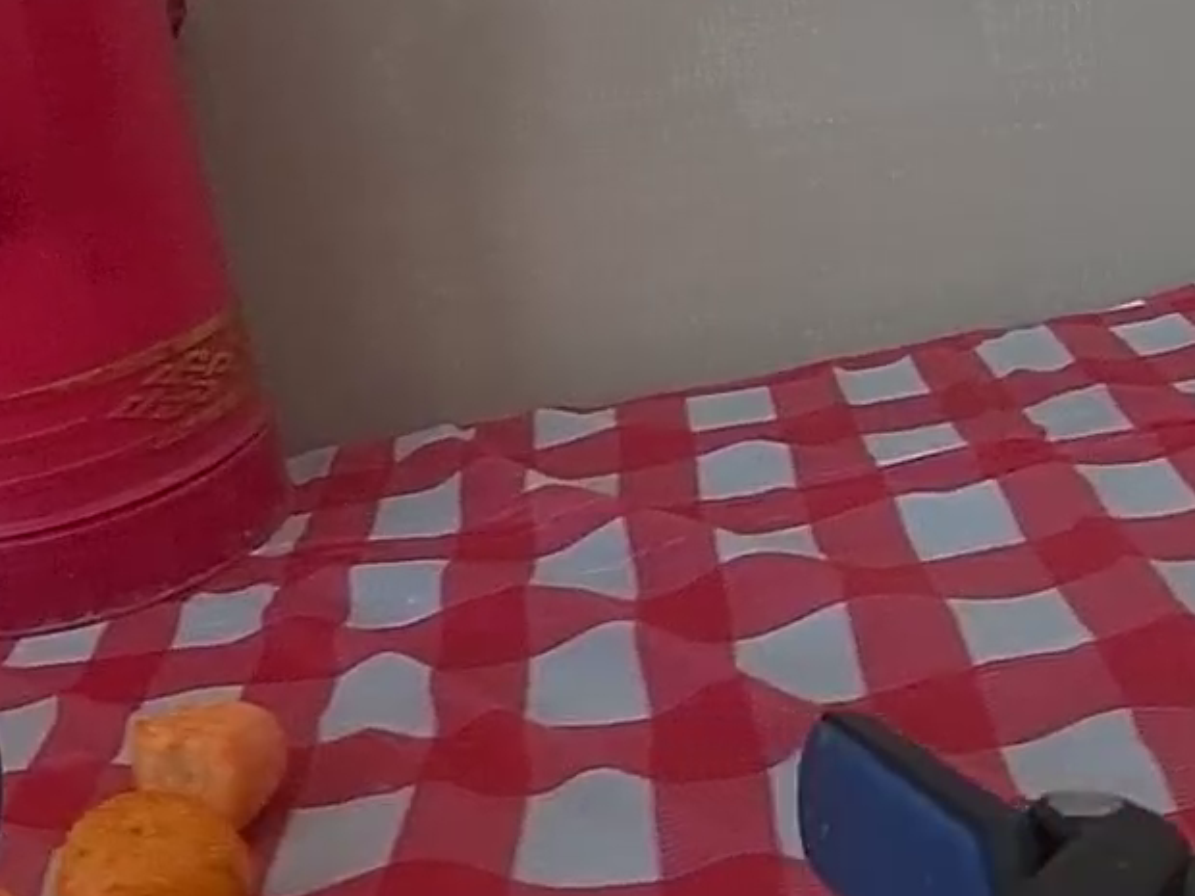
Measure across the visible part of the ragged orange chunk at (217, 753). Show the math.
Real size ≈ 3.6 cm
Opposite edges: (131, 718), (281, 779)
Size in the image = √((281 − 131)² + (779 − 718)²) = 162 px
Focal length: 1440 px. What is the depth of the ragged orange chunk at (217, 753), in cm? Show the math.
Distance from the camera = focal length × real size ÷ size in the image = 1440 × 3.6 ÷ 162 = 32.0 cm
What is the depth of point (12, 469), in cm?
43.3
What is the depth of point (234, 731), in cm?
31.0
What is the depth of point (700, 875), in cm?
26.2
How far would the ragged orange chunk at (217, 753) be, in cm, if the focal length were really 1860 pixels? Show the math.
Distance from the camera = focal length × real size ÷ size in the image = 1860 × 3.6 ÷ 162 = 41.3 cm
